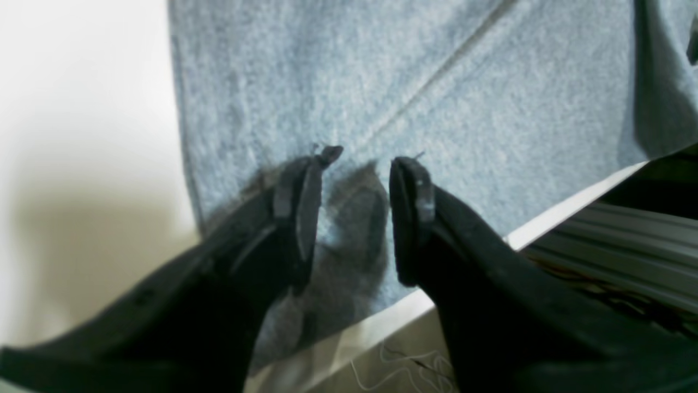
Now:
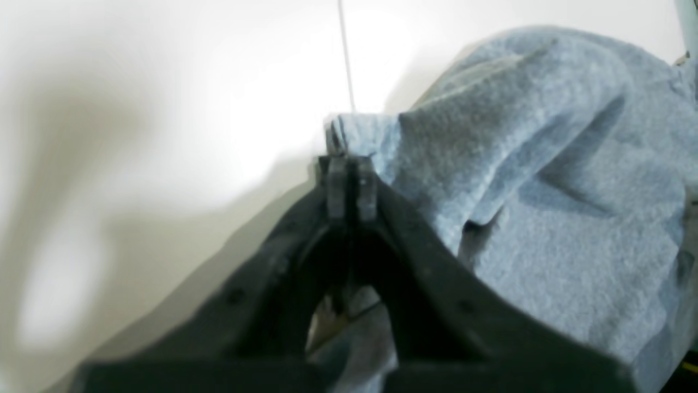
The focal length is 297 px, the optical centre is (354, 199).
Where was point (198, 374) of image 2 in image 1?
on the gripper
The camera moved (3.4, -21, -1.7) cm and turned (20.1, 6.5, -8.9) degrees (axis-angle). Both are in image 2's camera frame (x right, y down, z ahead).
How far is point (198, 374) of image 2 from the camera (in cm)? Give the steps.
Same point in image 1: it moves with the camera, so can't triangulate
Estimated depth ~ 4.1 cm
